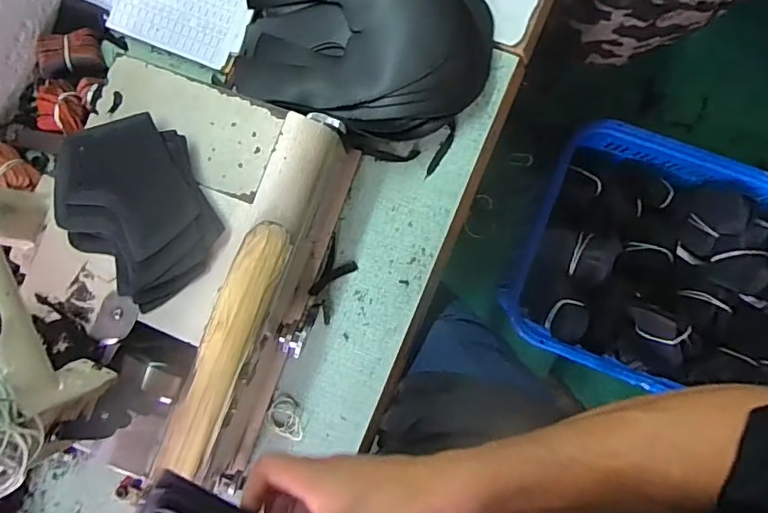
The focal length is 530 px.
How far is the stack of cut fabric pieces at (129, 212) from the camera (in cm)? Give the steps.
Opposite edges: (81, 130), (161, 306)
Real size ≈ 16.9 cm
Size in pixels = √((161 − 81)² + (306 − 130)²) = 193 px
Distance from the camera = focal length × real size ÷ size in pixels = 530 × 16.9 ÷ 193 = 46.4 cm
